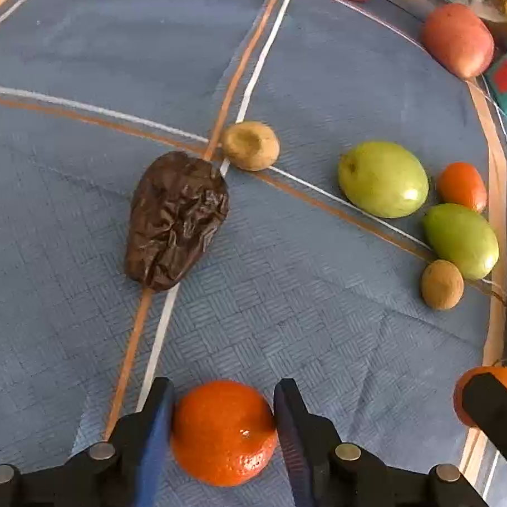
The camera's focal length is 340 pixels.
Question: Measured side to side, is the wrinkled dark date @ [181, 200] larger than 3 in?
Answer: No.

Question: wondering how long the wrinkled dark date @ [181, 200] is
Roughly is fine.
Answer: I'd put the wrinkled dark date @ [181, 200] at 5 cm.

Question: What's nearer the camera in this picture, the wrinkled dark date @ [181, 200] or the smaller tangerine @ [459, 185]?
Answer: The wrinkled dark date is closer to the camera.

